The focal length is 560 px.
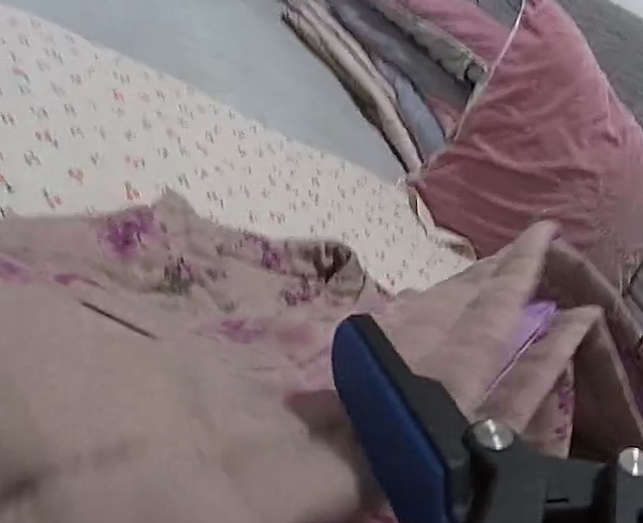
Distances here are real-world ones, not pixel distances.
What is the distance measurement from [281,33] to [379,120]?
12.87 inches

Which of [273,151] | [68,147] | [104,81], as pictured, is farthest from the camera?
[273,151]

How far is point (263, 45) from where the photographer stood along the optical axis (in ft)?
3.28

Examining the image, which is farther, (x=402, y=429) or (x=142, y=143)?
(x=142, y=143)

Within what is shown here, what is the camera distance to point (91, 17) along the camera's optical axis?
1.927ft

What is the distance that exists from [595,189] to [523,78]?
8.24 inches

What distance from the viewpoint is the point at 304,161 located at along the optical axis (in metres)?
0.69

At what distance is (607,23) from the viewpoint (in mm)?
1354

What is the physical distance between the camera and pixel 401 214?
804 millimetres

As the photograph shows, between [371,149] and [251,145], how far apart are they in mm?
383

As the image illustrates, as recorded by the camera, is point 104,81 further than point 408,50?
No

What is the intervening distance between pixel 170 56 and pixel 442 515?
676 millimetres

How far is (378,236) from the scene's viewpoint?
68.6 centimetres

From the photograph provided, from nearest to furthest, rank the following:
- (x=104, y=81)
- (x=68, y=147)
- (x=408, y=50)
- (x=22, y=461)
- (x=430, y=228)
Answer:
(x=22, y=461)
(x=68, y=147)
(x=104, y=81)
(x=430, y=228)
(x=408, y=50)

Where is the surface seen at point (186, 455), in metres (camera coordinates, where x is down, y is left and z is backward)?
(0.036, 0.023, -0.098)

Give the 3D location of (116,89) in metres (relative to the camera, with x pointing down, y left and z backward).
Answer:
(-0.163, 0.190, -0.488)

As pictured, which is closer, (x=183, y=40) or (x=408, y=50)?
(x=183, y=40)

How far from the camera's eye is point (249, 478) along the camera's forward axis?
4.05 inches

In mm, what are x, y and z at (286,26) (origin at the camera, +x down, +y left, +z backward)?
(-579, 66, -1321)

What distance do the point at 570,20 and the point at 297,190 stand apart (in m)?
0.53

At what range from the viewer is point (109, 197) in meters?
0.37

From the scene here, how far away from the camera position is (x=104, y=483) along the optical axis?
85mm

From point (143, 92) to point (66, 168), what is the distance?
198 millimetres
